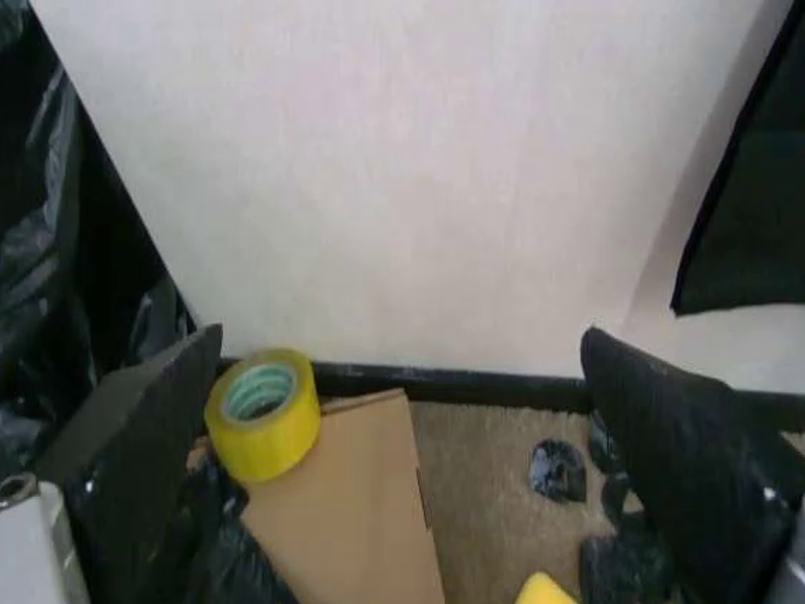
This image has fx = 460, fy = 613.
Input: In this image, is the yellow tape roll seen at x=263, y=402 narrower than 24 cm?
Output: yes
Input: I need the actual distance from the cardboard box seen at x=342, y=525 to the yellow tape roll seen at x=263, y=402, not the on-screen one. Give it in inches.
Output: About 5.2 in.
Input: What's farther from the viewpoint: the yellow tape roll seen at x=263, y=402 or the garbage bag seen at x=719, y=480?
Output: The yellow tape roll is the farther one.
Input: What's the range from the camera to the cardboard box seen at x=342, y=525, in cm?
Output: Somewhere near 46.1 cm.
